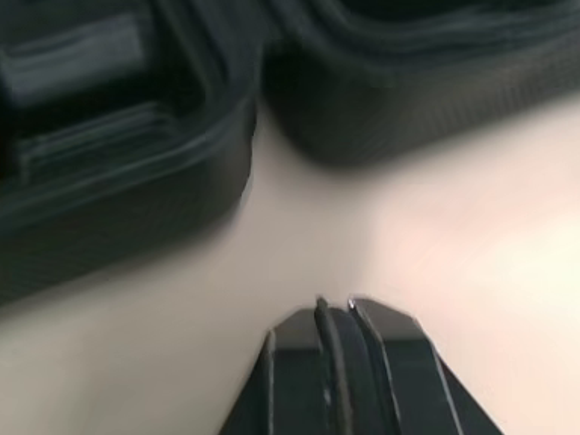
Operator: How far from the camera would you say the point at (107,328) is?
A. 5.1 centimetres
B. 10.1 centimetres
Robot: B.
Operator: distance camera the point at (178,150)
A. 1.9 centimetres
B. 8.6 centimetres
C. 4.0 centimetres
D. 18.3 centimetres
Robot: B.
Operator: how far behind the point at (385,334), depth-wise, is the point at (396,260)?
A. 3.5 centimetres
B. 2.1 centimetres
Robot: A.
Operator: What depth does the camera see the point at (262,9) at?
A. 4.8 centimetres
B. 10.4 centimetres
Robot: B.
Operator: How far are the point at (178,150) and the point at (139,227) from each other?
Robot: 1.4 centimetres
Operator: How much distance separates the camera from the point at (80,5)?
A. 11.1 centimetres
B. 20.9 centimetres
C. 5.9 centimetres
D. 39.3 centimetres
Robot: A.
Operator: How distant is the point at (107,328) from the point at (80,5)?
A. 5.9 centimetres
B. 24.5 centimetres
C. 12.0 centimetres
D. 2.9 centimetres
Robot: A.
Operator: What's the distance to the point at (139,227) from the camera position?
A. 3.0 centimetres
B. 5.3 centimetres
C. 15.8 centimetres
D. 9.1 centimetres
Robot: D.
